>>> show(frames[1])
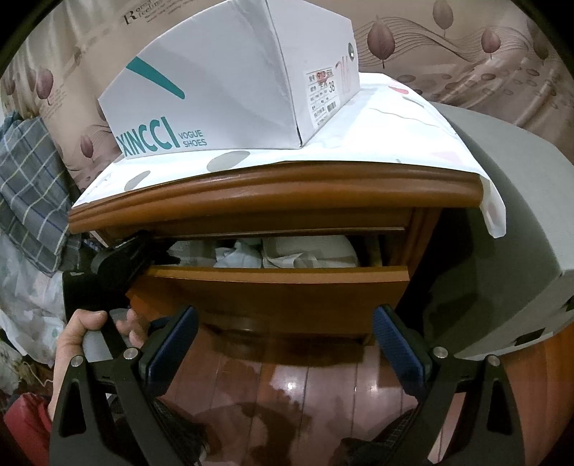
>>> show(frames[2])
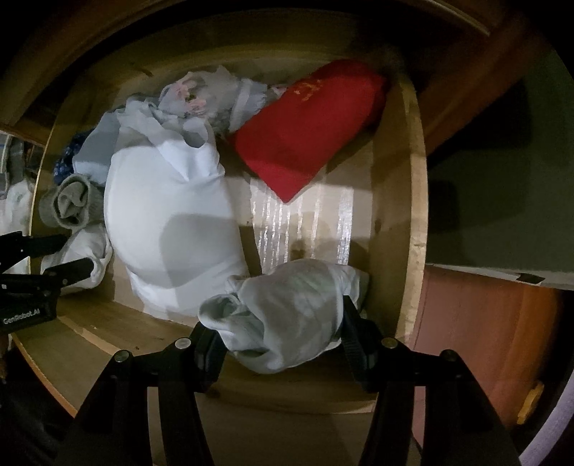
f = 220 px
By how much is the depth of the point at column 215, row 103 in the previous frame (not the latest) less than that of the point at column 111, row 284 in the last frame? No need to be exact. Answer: 7 cm
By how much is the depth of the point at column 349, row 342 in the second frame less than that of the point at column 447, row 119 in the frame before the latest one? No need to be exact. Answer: 15 cm
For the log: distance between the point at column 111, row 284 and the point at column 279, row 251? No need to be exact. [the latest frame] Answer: 20 cm
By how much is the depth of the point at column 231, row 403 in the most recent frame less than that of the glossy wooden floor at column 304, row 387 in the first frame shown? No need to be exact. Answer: 35 cm
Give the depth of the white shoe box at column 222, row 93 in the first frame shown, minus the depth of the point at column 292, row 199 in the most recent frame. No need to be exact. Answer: -5 cm
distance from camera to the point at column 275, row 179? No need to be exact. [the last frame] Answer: 16 cm
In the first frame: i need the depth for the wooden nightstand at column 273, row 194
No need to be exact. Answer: 14 cm
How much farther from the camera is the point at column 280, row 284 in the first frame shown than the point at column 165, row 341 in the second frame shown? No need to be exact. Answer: 5 cm
